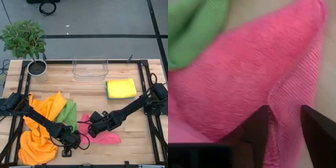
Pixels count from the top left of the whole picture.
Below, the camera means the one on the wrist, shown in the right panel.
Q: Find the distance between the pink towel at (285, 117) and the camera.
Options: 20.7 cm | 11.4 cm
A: 11.4 cm
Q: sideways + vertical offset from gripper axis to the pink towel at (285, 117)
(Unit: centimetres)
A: left: 0.1 cm and down: 0.7 cm
